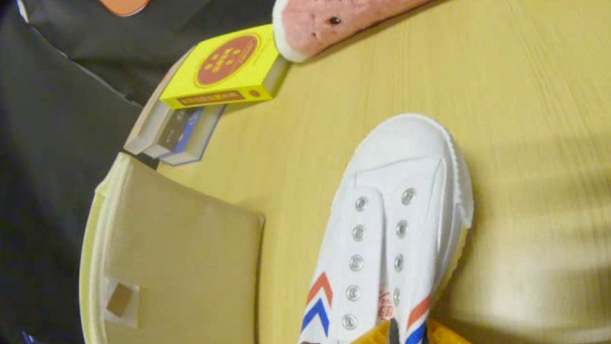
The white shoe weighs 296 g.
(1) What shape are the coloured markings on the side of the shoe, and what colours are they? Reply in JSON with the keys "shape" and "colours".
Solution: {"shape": "chevron", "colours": ["red", "blue"]}
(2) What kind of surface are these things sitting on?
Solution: They are on a light, wood-grain surface that looks like a tabletop.
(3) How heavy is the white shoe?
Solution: The white shoe weighs 296 g.
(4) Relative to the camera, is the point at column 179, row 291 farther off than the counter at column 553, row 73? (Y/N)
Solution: Y
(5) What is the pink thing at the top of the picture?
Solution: It looks like a soft, plush slice of watermelon.
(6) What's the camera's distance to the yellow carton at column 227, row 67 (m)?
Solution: 0.496 metres
